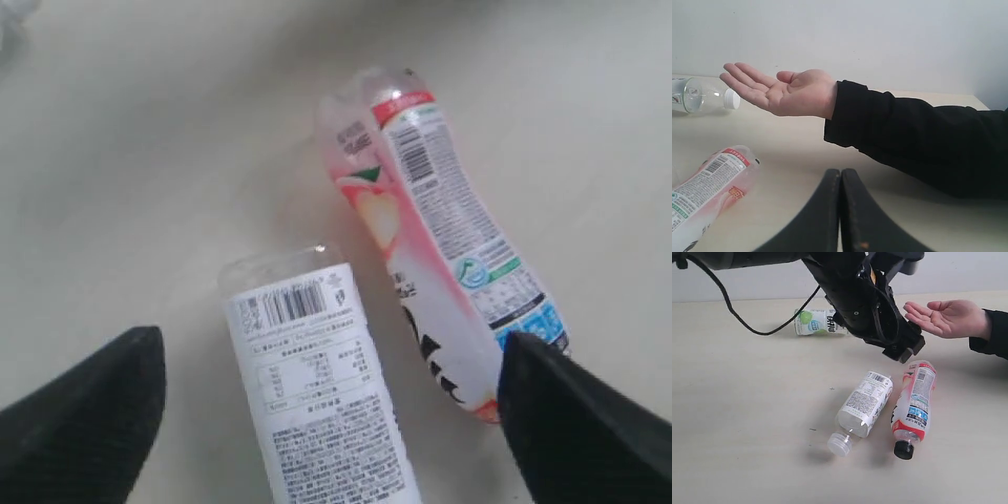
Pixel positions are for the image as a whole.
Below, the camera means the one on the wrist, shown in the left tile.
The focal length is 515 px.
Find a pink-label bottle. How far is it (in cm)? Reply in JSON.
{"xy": [440, 226], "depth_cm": 22.9}
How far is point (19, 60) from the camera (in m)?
0.299
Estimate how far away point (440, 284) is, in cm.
22.6
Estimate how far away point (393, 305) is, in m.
0.282
